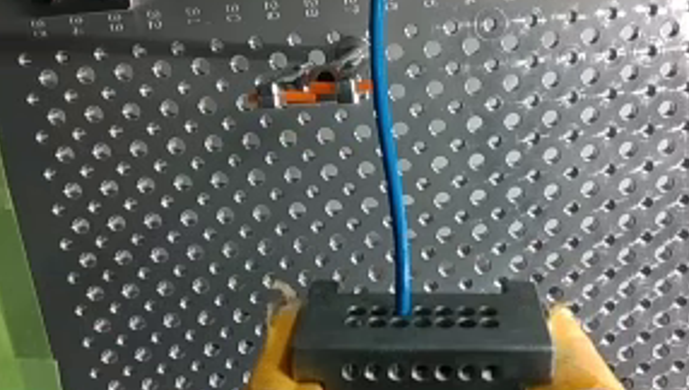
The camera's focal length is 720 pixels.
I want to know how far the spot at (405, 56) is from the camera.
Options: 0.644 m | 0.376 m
0.376 m
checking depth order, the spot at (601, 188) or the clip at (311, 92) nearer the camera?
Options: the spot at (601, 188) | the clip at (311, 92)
the clip at (311, 92)
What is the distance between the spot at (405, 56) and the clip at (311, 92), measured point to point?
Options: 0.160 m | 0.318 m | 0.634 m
0.160 m
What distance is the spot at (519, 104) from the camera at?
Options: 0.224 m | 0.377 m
0.377 m
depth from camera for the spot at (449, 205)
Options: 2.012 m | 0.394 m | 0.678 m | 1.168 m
0.394 m
